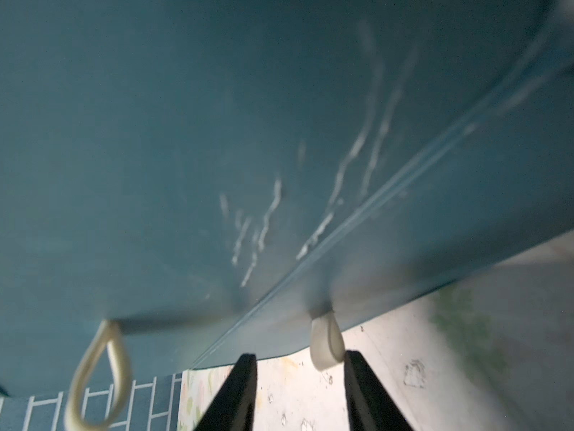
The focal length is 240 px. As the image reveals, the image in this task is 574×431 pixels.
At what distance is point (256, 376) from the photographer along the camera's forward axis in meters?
0.095

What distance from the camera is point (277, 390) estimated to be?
19.9 centimetres

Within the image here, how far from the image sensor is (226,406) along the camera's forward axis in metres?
0.065

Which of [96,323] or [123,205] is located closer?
[123,205]

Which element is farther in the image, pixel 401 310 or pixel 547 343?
pixel 401 310

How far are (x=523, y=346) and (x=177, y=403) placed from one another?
2.370 feet

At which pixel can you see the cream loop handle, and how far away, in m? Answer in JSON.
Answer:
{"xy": [326, 347], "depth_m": 0.091}

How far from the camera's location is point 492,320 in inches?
3.37

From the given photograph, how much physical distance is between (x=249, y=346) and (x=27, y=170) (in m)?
0.115

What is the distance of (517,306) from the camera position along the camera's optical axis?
0.263ft

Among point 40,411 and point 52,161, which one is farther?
point 40,411

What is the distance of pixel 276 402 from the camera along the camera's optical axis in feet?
0.649

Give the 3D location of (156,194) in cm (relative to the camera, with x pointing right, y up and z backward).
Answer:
(-2.1, 0.3, -3.9)

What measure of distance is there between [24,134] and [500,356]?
0.133 m

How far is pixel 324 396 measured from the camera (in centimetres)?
15.2

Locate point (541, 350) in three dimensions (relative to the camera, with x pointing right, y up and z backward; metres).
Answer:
(0.081, -0.040, -0.074)

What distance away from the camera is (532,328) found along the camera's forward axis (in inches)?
3.00
